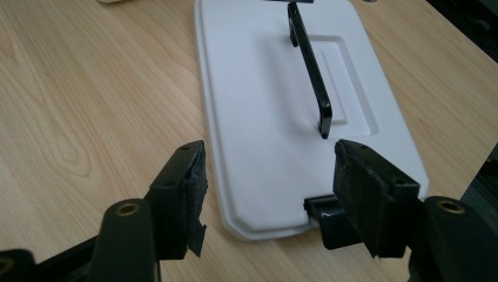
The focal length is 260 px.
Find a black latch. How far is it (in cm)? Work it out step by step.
Position in the image: (320, 208)
Edge pixels: (319, 198), (344, 245)
Size in pixels = √((344 - 319)² + (245 - 198)²) = 53 px
Actual size ≈ 3.4 cm
Distance = focal length · actual size / size in pixels = 260 · 3.4 / 53 = 16.7 cm
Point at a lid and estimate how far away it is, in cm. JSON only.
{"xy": [264, 118], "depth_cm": 20.4}
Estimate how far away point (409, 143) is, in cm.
22.7
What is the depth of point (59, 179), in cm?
17.9
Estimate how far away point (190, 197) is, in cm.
7.7
